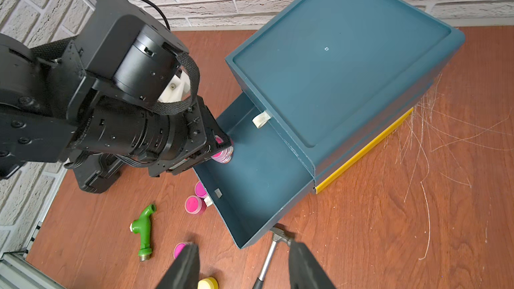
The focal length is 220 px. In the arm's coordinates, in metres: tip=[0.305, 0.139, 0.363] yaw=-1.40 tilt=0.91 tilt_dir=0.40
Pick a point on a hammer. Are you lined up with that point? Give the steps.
Hammer: at (279, 236)
Spot straight below the gripper: (300, 241)
Error right in the image ≈ -0.035 m
Error up in the image ≈ 0.007 m
Image right, in the arm's axes = (cos(yaw), sin(yaw)) = (cos(-1.40), sin(-1.40)) = (0.170, -0.985)
Image up, in the arm's axes = (-sin(yaw), cos(yaw)) = (0.985, 0.170)
Move = error right · image right + error up · image up = -0.035 · (0.170, -0.985) + 0.007 · (0.985, 0.170) = (0.001, 0.036) m
Goal = tip + move = (0.305, 0.139) + (0.001, 0.036) = (0.306, 0.175) m
Length of the move = √(0.001² + 0.036²) = 0.036 m
Lined up (within 0.02 m)? 0.036 ≥ 0.02, so no
